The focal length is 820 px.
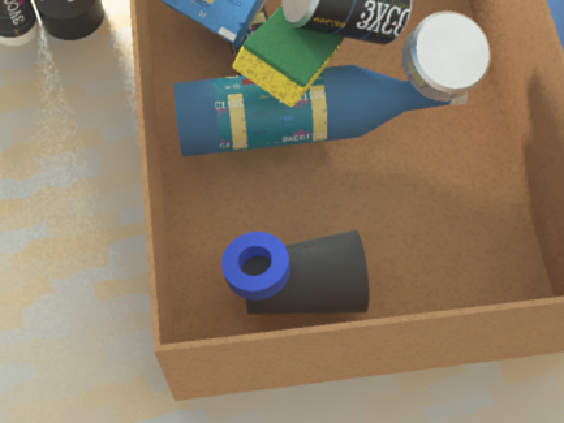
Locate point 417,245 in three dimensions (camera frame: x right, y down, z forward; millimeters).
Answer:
(143, 36, 865)

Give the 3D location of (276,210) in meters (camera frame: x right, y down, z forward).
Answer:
(-0.006, -0.001, 0.879)

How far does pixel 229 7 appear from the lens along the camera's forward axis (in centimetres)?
90.9

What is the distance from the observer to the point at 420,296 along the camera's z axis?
84.1cm

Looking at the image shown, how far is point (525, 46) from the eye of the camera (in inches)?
33.40

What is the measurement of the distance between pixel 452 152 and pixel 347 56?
172 mm

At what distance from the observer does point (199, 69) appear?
95.6 cm

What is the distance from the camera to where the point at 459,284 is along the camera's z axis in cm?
84.7

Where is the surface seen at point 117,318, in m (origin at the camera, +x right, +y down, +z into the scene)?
(-0.166, 0.108, 0.826)

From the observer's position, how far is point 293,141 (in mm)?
841

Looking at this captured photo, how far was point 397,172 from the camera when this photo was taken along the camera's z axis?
90.3 cm

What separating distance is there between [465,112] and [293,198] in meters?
0.227

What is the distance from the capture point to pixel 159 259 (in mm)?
732

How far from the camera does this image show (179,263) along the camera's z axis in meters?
0.850
